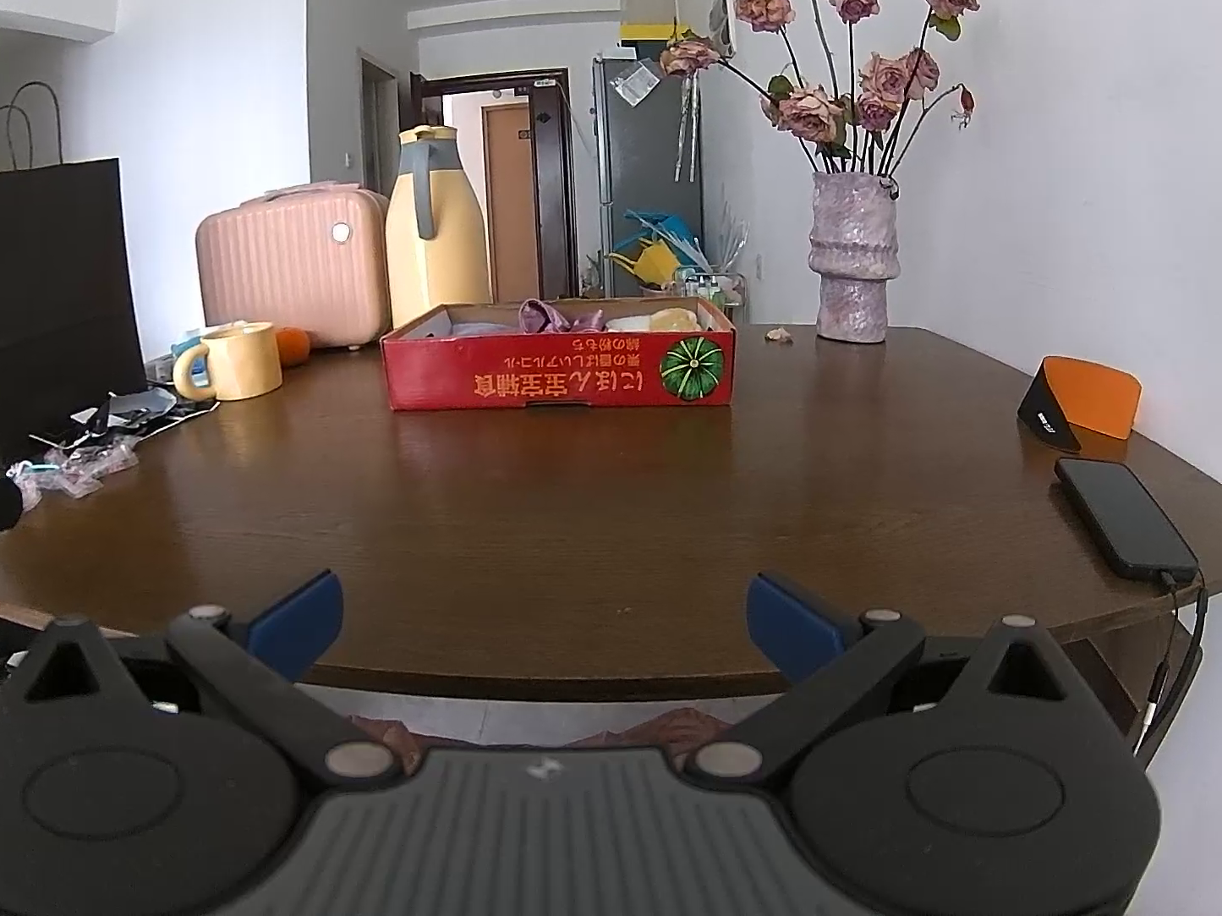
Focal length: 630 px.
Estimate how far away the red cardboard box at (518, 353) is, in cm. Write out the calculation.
Real size ≈ 32.3 cm
Edges: (382, 356), (735, 350)
Apparent size = √((735 − 382)² + (356 − 350)²) = 353 px
Depth = focal length × real size / apparent size = 630 × 32.3 / 353 = 57.6 cm
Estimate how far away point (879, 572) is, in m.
0.293
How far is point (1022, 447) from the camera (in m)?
0.423
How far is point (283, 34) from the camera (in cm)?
253.2
